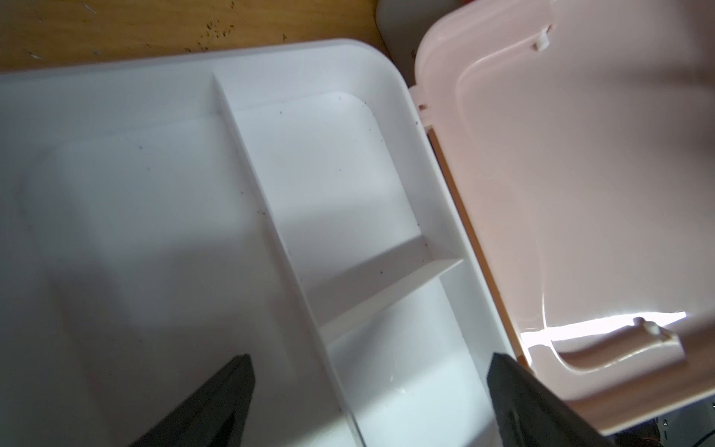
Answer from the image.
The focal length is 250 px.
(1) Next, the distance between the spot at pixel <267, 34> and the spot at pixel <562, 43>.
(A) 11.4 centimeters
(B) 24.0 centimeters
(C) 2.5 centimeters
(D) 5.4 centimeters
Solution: (B) 24.0 centimeters
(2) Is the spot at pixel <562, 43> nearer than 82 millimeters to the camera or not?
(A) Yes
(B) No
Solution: (B) No
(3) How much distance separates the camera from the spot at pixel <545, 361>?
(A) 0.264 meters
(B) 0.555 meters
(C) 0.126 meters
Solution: (C) 0.126 meters
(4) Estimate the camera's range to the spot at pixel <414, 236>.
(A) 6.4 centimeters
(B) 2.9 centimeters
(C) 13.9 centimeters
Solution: (C) 13.9 centimeters
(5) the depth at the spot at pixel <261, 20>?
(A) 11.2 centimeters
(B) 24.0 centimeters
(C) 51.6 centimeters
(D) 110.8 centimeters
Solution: (B) 24.0 centimeters
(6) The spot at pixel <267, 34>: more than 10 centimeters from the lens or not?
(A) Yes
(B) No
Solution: (A) Yes
